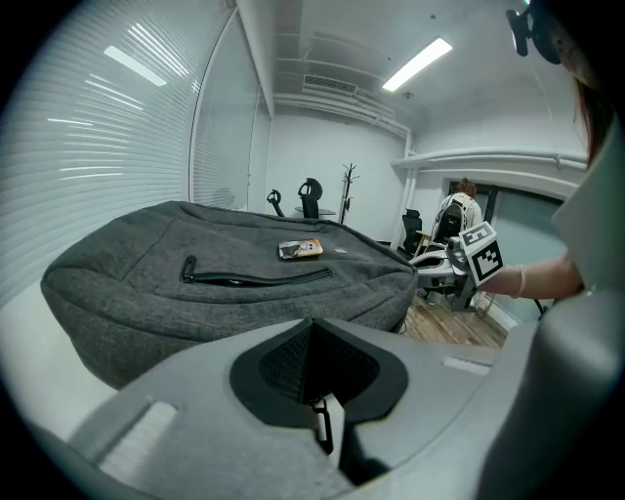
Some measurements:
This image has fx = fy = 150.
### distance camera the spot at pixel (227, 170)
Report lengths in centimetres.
It's roughly 103.8 centimetres from the lens.

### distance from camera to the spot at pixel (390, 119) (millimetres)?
The spot at pixel (390, 119) sits about 2264 millimetres away.

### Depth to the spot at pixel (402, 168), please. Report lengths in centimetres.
Roughly 294.4 centimetres.

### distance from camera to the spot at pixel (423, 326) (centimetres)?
Maybe 121.7 centimetres.

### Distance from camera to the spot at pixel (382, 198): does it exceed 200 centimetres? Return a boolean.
true

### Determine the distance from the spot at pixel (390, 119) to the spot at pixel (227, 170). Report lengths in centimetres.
About 333.3 centimetres.

